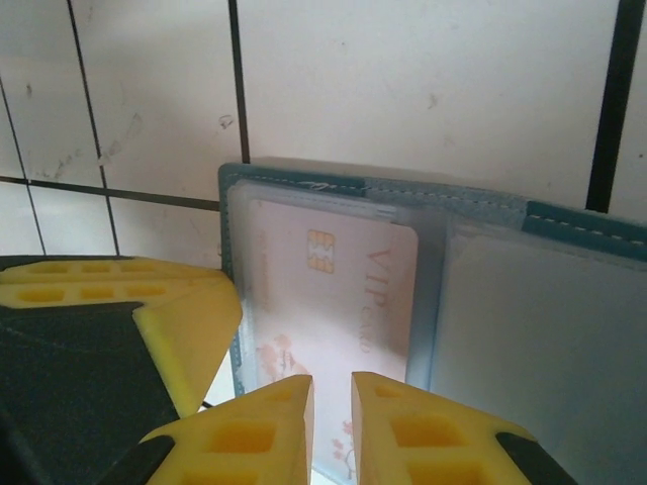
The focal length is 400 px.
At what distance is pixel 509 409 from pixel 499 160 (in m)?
0.063

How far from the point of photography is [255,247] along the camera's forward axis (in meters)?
0.142

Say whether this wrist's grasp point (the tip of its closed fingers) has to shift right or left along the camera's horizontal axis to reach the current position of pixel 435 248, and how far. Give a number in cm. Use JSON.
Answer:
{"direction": "right", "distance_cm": 2.7}

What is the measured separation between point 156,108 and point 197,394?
11.0 centimetres

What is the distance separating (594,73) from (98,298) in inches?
4.80

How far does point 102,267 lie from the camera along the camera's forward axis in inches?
4.90

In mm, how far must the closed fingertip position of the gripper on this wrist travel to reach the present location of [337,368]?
42

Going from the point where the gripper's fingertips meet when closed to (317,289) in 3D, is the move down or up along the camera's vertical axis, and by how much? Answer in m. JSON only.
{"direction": "up", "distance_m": 0.021}

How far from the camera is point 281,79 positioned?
0.117m

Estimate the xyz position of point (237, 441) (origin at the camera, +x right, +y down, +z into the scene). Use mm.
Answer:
(-16, 35, 72)

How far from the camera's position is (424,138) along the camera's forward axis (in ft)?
0.319

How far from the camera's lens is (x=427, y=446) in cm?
7.2

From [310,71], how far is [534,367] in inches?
3.77

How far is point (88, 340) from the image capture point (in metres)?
0.089

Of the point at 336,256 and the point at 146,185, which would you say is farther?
the point at 146,185

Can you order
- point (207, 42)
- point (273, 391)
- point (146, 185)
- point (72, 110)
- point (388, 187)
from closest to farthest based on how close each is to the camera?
point (273, 391)
point (388, 187)
point (207, 42)
point (146, 185)
point (72, 110)

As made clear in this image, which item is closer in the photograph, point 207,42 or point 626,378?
point 626,378

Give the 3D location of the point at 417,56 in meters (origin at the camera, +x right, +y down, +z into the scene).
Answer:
(0.022, -0.045, 0.093)

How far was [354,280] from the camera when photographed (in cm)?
12.0

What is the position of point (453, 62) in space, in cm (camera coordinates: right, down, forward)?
(2.9, -4.1, 8.9)

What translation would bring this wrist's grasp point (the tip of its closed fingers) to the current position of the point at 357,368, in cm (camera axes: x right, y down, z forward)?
(0.9, 0.5, 3.5)

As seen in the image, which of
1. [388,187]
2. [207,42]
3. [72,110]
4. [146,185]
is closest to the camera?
[388,187]

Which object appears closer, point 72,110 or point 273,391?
point 273,391

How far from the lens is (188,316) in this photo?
0.350 feet

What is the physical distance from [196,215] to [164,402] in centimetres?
7.8

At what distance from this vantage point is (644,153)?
74 millimetres

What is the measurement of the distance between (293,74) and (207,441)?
0.096 metres
